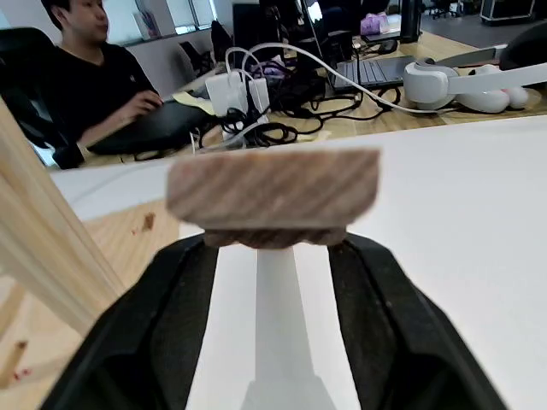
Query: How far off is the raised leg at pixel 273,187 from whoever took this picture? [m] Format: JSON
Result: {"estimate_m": 0.063}
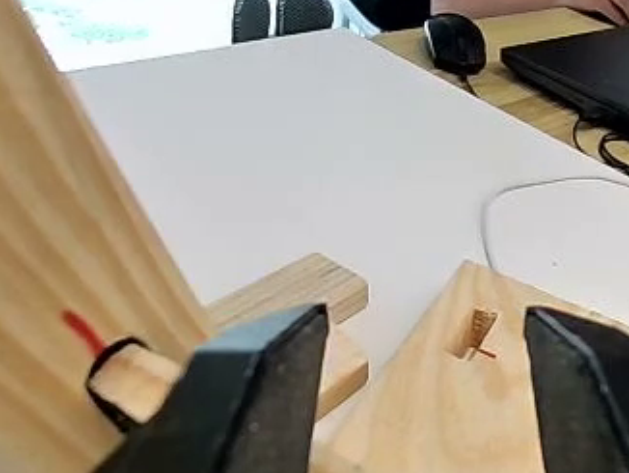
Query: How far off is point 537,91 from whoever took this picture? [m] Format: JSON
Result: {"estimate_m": 0.496}
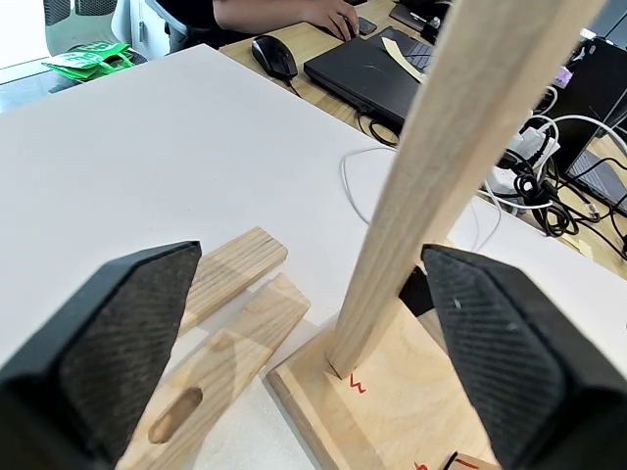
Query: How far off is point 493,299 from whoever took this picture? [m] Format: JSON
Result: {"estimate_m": 0.061}
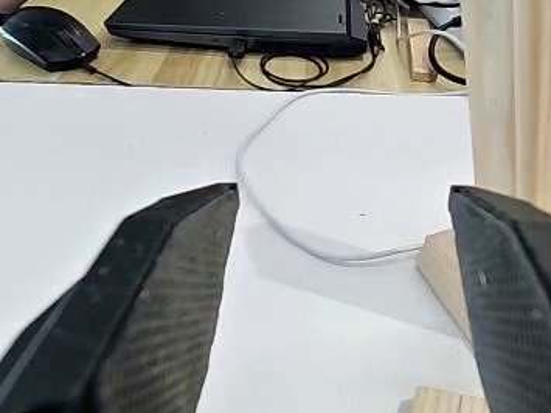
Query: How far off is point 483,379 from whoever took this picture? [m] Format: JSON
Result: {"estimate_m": 0.080}
